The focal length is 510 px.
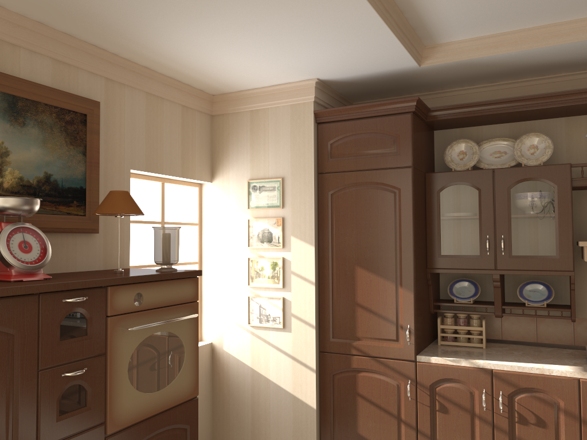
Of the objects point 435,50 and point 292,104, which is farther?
point 292,104

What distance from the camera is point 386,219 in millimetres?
3000

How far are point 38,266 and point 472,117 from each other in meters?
2.51

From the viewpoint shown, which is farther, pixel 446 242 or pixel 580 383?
pixel 446 242

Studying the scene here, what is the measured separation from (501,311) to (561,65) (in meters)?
1.48

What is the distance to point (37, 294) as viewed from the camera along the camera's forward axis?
1.80 meters

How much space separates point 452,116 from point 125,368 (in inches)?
91.5

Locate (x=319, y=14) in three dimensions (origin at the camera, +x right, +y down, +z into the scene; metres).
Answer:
(0.12, -0.91, 2.26)

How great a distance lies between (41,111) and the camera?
2.35 m

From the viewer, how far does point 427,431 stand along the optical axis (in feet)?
9.34

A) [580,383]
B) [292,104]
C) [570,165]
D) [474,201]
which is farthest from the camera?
[292,104]

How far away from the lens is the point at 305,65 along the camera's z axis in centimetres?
291

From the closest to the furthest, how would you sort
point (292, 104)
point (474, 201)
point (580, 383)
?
1. point (580, 383)
2. point (474, 201)
3. point (292, 104)

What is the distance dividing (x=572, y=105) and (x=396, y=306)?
1501 mm

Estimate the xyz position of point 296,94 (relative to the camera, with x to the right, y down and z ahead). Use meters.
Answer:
(0.02, -0.80, 3.24)

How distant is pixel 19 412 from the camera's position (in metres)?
1.72

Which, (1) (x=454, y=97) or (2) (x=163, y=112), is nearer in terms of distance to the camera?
(2) (x=163, y=112)

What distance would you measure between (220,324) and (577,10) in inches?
108

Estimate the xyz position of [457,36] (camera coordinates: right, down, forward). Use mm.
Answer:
(891, -1001, 2769)

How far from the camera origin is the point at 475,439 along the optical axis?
2736mm

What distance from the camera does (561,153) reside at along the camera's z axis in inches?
123

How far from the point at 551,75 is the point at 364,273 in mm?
1674

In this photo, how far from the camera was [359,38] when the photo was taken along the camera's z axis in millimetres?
2535
